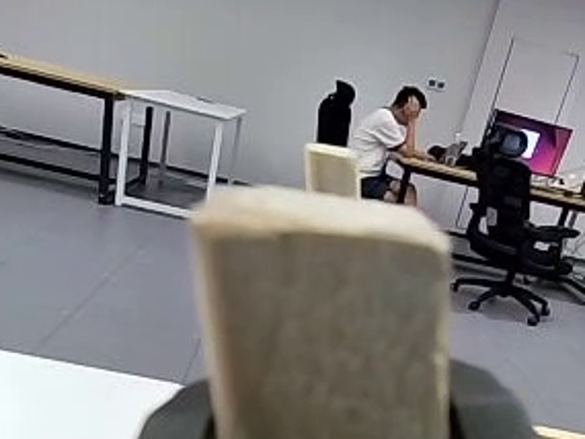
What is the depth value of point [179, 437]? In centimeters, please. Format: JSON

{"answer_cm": 6.6}

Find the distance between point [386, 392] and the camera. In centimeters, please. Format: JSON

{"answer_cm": 6.1}

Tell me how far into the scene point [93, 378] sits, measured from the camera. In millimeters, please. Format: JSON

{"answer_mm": 452}

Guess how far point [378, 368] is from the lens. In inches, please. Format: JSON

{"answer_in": 2.4}

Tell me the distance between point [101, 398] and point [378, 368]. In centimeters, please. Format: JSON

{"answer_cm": 41.2}

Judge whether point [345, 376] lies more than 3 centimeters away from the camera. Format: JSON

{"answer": true}

